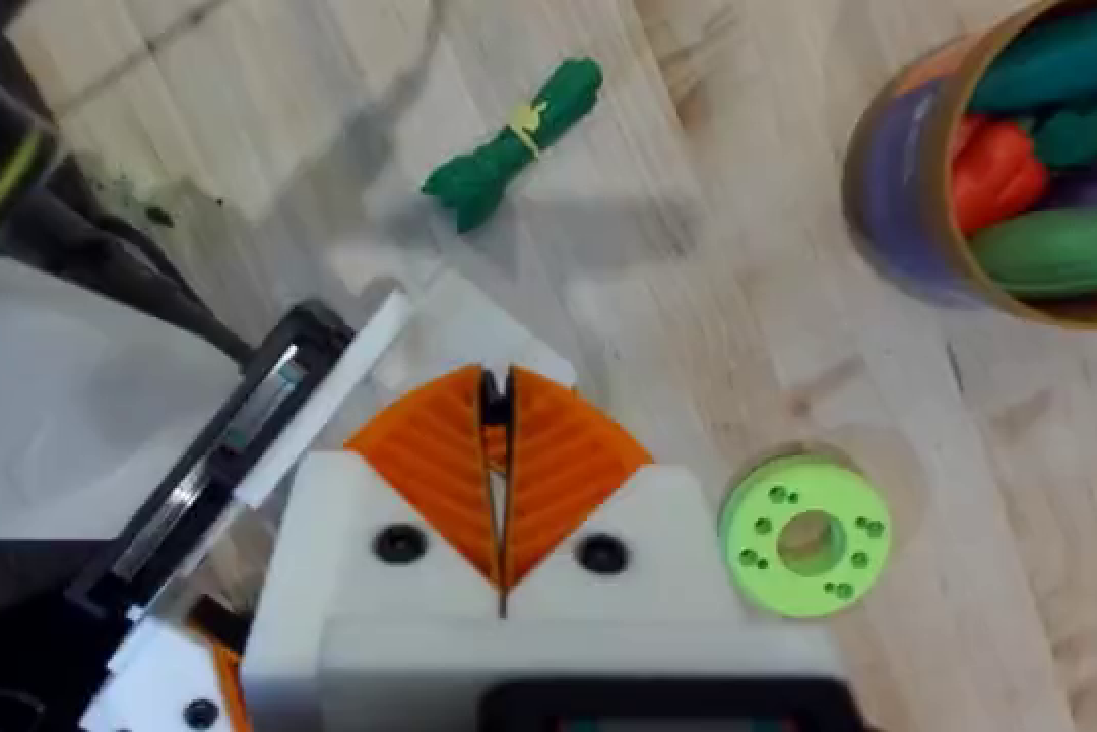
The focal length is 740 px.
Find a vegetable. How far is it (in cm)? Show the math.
Location: (514, 141)
Edge pixels: (447, 209), (595, 61)
Size in pixels = √((595 - 447)² + (209 - 61)²) = 209 px
True size ≈ 9.9 cm
Distance from the camera = focal length × true size / size in pixels = 740 × 9.9 / 209 = 35.1 cm
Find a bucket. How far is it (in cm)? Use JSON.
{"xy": [890, 173], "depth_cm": 33.0}
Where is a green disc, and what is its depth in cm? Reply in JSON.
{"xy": [805, 533], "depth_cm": 41.6}
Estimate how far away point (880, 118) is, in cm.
35.1
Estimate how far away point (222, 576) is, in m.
0.42
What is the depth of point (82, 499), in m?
0.18
